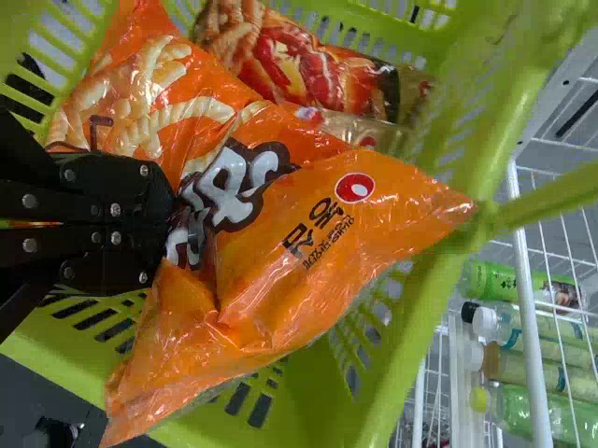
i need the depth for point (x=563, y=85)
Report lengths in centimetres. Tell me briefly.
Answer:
Relative to the camera, point (x=563, y=85) sits at a depth of 33.5 cm.
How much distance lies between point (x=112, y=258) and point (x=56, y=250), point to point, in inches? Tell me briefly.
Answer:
Measured in 3D, the distance from point (x=112, y=258) to point (x=56, y=250) is 0.9 in.
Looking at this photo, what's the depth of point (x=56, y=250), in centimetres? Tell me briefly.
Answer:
Point (x=56, y=250) appears at a camera distance of 11.2 cm.
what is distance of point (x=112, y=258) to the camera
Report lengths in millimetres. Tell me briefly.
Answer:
Looking through the camera, point (x=112, y=258) is about 135 mm away.
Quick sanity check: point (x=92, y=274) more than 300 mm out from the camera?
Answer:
No
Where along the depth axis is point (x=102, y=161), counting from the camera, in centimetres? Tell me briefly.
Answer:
The z-distance from the camera to point (x=102, y=161) is 13.2 cm.
